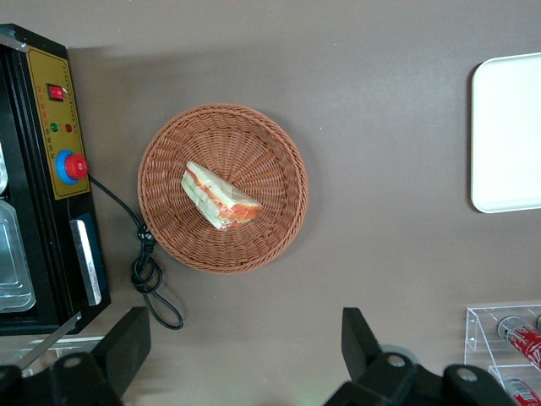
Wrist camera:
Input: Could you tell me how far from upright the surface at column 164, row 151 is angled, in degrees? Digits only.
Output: 32
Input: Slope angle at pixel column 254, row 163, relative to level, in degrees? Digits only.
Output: 4
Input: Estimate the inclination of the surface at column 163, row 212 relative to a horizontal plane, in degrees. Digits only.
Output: 57
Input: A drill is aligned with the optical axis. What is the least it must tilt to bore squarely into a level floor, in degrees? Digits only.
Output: 11
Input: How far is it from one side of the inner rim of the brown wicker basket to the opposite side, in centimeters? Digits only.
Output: 27.2
